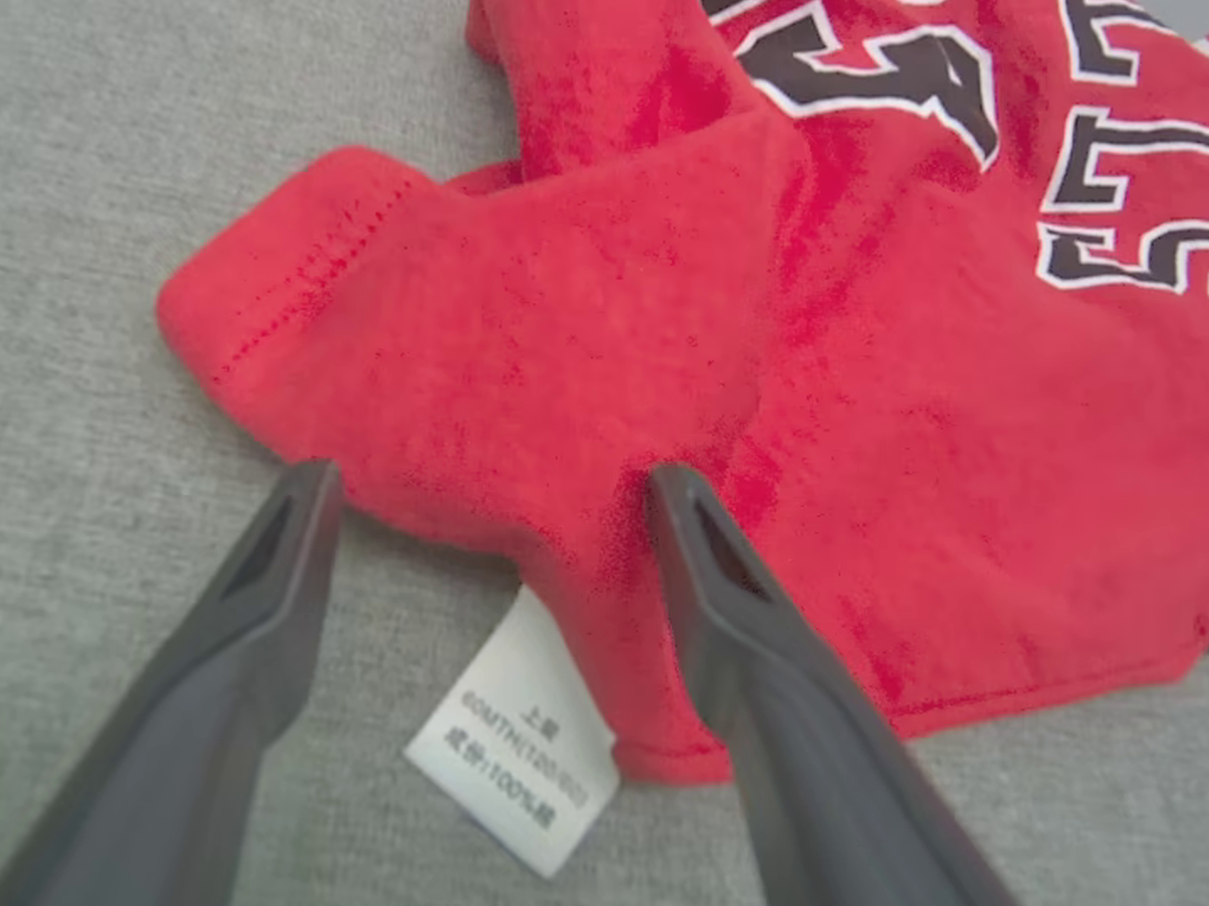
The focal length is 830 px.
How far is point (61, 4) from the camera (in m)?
0.17
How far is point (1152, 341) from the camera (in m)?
0.19
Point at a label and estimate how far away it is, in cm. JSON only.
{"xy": [514, 735], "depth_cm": 11.8}
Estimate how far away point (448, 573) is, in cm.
12.6
